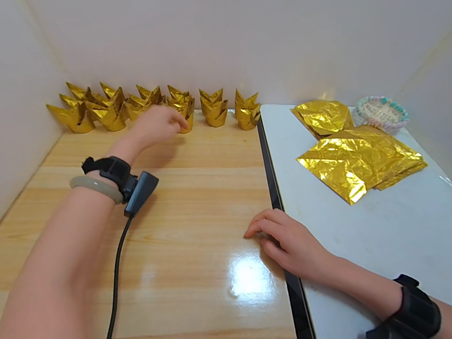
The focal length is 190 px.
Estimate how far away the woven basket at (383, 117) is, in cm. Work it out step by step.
Edge pixels: (354, 107), (408, 120)
Real size ≈ 15.0 cm
Size in pixels = √((408 - 354)² + (120 - 107)²) = 56 px
Depth = focal length · real size / size in pixels = 190 · 15.0 / 56 = 50.9 cm
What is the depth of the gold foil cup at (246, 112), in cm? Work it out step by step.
Edge pixels: (236, 89), (248, 130)
Real size ≈ 10.8 cm
Size in pixels = √((248 - 236)² + (130 - 89)²) = 43 px
Depth = focal length · real size / size in pixels = 190 · 10.8 / 43 = 47.7 cm
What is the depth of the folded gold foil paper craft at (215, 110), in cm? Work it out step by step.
Edge pixels: (217, 90), (217, 127)
Real size ≈ 9.2 cm
Size in pixels = 127 - 90 = 37 px
Depth = focal length · real size / size in pixels = 190 · 9.2 / 37 = 47.2 cm
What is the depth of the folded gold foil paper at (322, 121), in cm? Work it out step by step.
Edge pixels: (302, 124), (348, 108)
Real size ≈ 12.7 cm
Size in pixels = √((348 - 302)² + (124 - 108)²) = 49 px
Depth = focal length · real size / size in pixels = 190 · 12.7 / 49 = 49.2 cm
